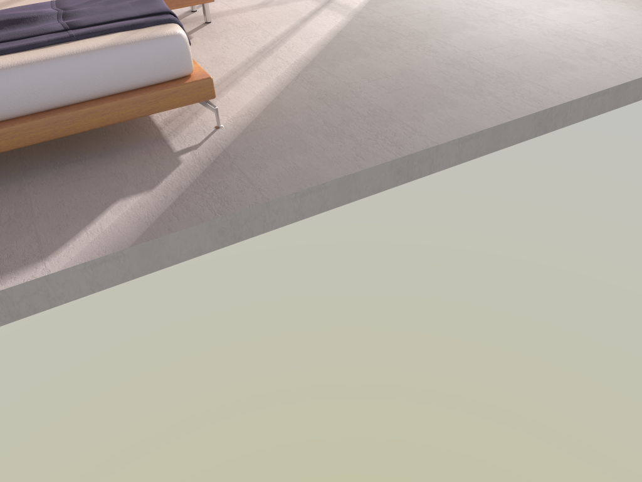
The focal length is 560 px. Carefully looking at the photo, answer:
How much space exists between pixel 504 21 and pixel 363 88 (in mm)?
1683

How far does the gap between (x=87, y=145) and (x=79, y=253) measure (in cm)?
101

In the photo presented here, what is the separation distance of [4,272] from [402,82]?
2.56 m

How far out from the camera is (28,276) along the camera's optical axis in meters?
2.30

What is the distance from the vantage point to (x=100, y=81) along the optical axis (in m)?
2.84

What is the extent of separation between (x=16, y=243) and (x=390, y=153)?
1.84 m

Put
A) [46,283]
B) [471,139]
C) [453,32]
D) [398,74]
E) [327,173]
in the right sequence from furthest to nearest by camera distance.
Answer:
[453,32] > [398,74] > [471,139] > [327,173] > [46,283]

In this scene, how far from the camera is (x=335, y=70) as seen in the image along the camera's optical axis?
12.7ft

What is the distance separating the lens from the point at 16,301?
2.30 meters

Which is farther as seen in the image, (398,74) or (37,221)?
(398,74)

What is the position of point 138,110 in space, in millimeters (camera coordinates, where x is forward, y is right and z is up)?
(2977, -979, 700)

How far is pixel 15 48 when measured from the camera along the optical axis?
109 inches

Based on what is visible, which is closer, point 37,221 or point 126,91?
point 37,221

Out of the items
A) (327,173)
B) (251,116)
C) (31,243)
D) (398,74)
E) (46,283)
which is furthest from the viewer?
(398,74)

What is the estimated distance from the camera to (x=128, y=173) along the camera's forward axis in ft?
9.54

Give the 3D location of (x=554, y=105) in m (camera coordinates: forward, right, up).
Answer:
(3.28, 1.38, 0.80)

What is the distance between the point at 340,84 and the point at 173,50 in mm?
1160

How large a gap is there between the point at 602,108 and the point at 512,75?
1.94ft

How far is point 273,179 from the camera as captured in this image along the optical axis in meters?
2.79

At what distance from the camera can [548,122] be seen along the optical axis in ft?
10.9

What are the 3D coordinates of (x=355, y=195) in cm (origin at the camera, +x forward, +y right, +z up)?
(289, 18, 24)

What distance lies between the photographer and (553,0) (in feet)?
15.9

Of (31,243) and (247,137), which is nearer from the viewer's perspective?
(31,243)
